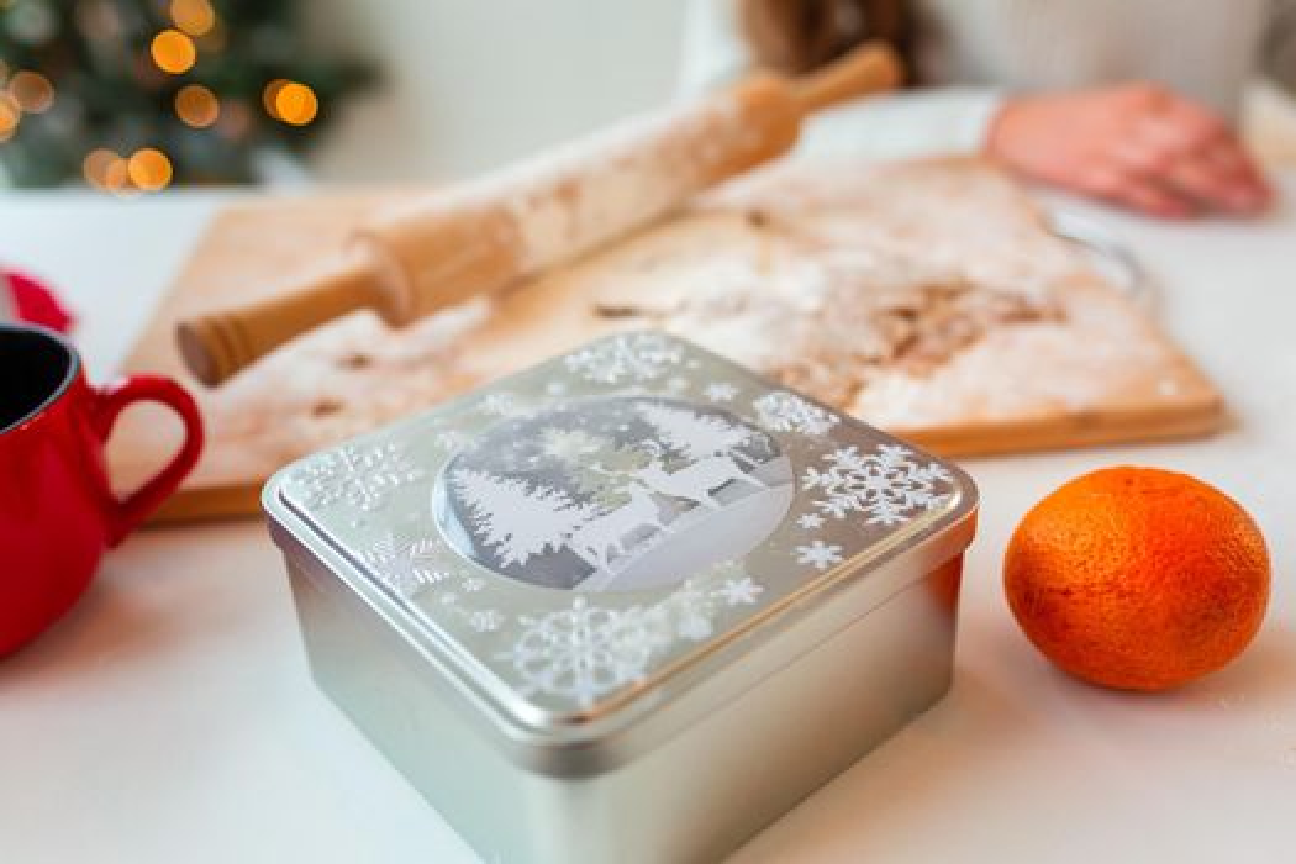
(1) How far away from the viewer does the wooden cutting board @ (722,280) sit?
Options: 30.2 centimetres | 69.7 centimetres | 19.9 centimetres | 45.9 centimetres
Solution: 69.7 centimetres
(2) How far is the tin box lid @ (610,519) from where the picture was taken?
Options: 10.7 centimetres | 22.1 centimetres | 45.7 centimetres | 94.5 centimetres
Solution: 45.7 centimetres
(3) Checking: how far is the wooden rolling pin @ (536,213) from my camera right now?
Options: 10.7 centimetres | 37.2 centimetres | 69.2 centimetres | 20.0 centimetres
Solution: 69.2 centimetres
